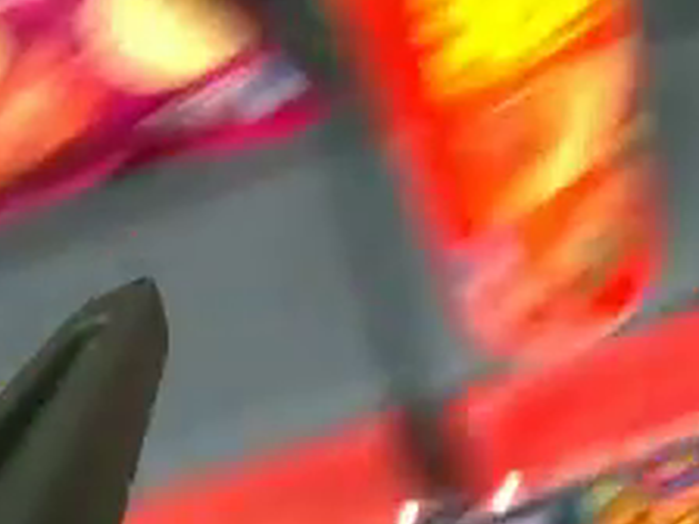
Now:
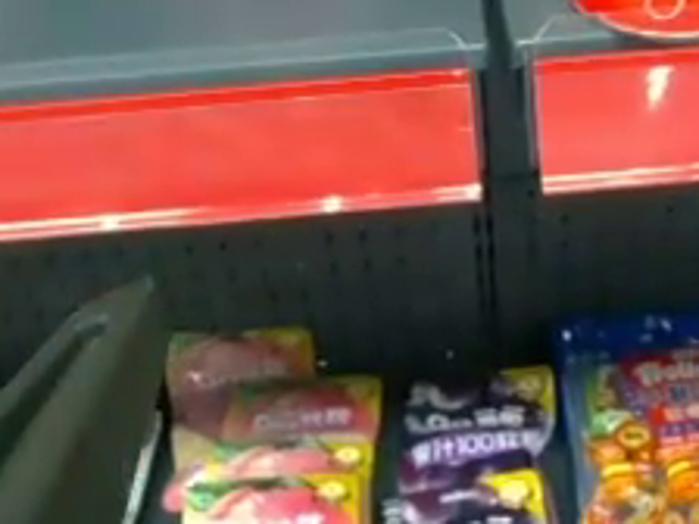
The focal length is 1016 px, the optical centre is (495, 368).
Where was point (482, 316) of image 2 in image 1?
hidden
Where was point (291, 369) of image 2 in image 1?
hidden
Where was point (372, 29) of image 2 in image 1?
[291, 392]
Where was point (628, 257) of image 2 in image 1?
hidden
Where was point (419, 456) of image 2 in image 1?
out of view
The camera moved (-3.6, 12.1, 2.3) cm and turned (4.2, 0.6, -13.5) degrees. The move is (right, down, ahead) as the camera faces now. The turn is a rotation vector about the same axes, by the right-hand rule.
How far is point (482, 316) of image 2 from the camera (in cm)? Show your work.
In image 1: hidden, so can't triangulate
Estimated depth: about 76.4 cm
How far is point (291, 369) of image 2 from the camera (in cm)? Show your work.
In image 1: hidden, so can't triangulate
Estimated depth: about 76.6 cm
